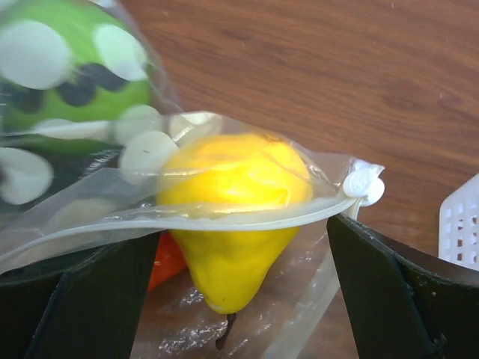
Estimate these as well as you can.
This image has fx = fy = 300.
Say how far the tool tip is from the yellow pear located at (x=233, y=203). Use m.
=> Distance is 0.035 m.
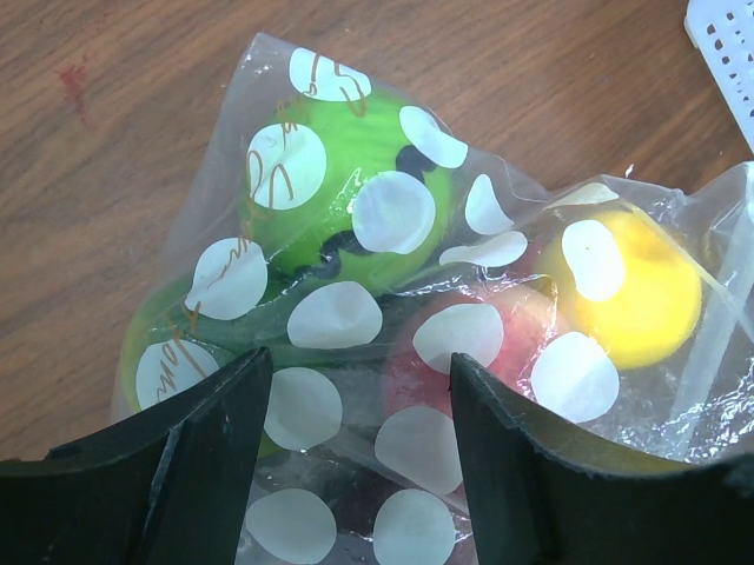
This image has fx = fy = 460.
Say how far the tool tip is from the green apple located at (x=342, y=188). Use m.
=> Distance is 0.056 m.
